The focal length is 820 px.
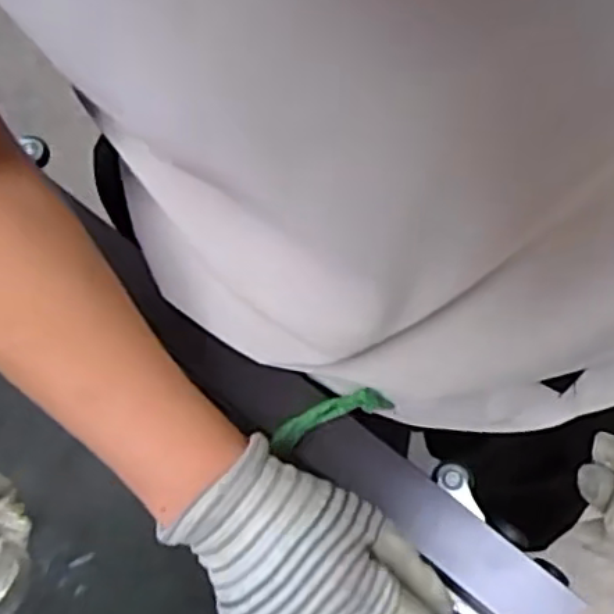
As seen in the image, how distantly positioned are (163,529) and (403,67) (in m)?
0.239

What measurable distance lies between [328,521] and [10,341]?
15.1cm

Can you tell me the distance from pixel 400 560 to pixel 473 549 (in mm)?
51

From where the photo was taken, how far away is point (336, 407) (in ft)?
1.390

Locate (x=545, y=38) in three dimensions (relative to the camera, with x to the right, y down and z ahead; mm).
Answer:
(60, -65, 217)

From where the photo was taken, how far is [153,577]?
128.5 cm

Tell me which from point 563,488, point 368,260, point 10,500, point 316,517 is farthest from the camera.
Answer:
point 563,488

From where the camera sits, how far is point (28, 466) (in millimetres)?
1312

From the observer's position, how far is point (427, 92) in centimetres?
23.1

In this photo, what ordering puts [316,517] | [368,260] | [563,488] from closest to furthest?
[368,260]
[316,517]
[563,488]

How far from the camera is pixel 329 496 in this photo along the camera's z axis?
363 mm

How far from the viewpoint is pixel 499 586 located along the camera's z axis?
0.380 metres

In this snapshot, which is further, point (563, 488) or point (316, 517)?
point (563, 488)

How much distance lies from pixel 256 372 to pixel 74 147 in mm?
227

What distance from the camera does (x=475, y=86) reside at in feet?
0.749

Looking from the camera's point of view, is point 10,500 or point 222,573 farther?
point 10,500

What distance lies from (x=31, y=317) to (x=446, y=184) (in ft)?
0.588

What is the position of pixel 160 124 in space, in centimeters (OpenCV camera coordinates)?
(-4.3, -5.2, 25.9)

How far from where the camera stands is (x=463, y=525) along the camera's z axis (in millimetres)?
397

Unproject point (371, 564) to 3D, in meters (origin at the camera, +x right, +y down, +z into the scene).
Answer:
(0.028, 0.111, 0.336)

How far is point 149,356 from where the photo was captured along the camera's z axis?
36.6 cm

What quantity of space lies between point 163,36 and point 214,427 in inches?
7.23

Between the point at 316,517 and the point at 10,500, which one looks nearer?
the point at 316,517
